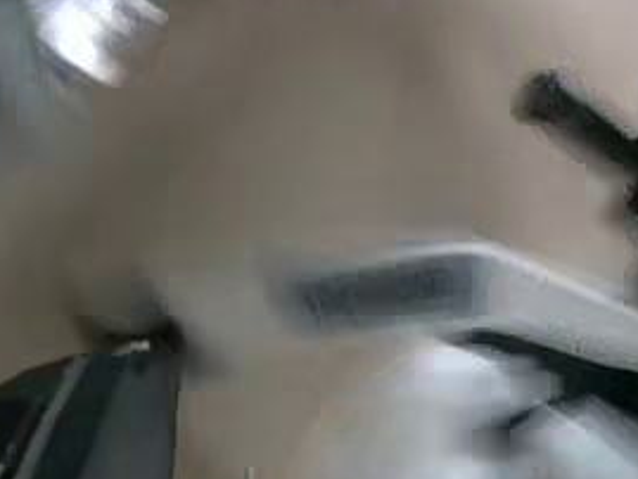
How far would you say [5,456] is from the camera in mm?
69

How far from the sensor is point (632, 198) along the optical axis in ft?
0.720

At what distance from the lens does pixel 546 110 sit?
0.209 metres

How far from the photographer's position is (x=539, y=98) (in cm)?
20.9

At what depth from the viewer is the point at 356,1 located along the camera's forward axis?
0.281 metres

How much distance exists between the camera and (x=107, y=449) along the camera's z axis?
0.074 metres

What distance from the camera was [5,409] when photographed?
7.4 centimetres

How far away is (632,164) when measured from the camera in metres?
0.211
